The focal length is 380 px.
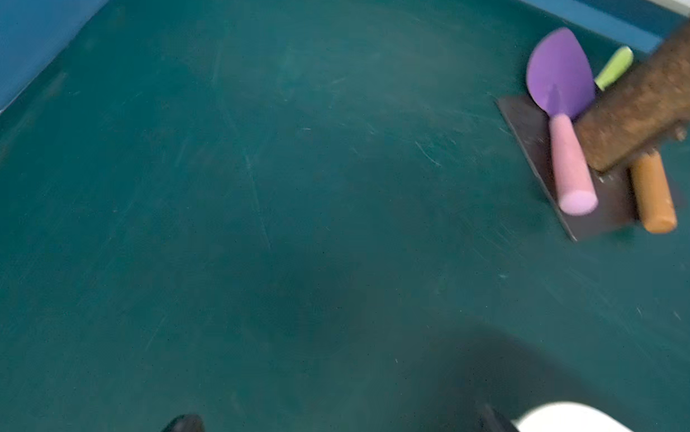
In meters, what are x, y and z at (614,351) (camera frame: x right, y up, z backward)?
(0.195, -0.090, -0.279)

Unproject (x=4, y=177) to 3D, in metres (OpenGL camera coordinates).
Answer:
(-0.228, 0.025, -0.248)

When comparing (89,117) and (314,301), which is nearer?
(314,301)

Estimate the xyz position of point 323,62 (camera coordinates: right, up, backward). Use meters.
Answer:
(-0.019, 0.127, -0.325)

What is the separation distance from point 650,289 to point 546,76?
189 millimetres

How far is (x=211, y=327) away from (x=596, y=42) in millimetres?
456

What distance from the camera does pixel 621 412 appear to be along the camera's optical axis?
0.26 metres

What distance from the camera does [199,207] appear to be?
0.853 ft

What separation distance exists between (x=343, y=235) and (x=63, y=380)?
0.596 feet

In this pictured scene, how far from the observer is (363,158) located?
11.66 inches

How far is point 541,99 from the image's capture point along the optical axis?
33.7 centimetres

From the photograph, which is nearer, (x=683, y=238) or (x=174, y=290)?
(x=174, y=290)

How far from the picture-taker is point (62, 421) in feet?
0.68

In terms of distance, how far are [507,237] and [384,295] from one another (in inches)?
4.33

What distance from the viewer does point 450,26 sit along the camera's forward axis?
0.37m

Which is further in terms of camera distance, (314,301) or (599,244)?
(599,244)

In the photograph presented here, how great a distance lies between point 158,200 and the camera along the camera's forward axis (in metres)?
0.26

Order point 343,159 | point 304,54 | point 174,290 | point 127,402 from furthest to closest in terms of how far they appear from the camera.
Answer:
point 304,54 → point 343,159 → point 174,290 → point 127,402

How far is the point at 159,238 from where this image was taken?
0.25 m

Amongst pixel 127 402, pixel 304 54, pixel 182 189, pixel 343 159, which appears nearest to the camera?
pixel 127 402

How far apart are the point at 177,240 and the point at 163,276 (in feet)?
0.07

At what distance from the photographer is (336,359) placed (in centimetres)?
24.2

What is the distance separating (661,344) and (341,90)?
1.006 feet
